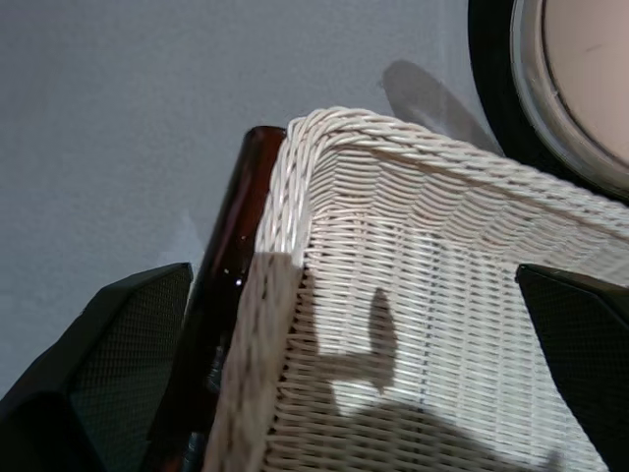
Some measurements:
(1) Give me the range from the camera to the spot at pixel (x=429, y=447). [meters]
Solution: Roughly 0.205 meters
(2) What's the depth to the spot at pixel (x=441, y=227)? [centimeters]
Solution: Roughly 23.2 centimeters
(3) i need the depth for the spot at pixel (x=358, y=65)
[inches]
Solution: Roughly 26.6 inches
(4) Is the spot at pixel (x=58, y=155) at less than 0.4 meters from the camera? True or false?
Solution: False
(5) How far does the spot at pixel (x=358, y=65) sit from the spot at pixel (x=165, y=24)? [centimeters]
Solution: Roughly 33.7 centimeters
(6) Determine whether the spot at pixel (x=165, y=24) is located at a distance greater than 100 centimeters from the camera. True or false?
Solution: False
